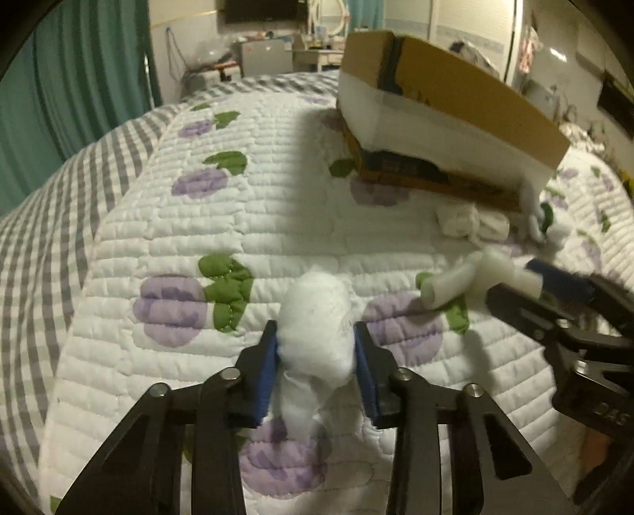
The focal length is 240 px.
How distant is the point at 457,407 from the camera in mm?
61

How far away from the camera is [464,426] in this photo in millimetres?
52

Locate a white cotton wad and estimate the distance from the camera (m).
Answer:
[317,325], 0.096 m

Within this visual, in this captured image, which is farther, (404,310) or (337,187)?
(337,187)

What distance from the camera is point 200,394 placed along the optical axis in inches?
2.71

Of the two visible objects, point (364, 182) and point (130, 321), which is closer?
point (130, 321)

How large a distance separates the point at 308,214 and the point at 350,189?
0.139ft

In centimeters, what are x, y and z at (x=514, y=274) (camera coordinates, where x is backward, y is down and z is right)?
(-9.9, 0.5, 10.8)

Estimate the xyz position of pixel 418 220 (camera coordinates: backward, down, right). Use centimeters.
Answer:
(-16.0, -3.2, 7.3)

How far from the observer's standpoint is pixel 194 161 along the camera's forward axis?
18.2 cm

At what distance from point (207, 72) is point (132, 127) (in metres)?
1.339

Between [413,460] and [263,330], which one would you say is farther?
[263,330]

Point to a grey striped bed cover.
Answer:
[52,198]

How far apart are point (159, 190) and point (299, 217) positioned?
119 millimetres

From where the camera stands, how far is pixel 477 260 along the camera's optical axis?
0.386 feet

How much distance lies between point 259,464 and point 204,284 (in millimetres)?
94

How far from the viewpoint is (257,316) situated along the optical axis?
11.6cm

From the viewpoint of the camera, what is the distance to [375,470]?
0.081m

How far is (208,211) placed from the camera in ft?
0.485
